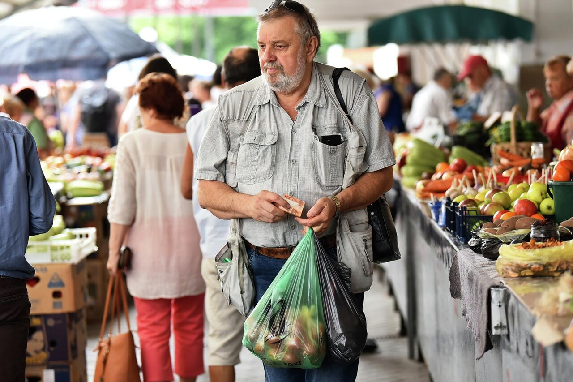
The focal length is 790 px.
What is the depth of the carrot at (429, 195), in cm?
524.2
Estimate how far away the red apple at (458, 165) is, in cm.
552.3
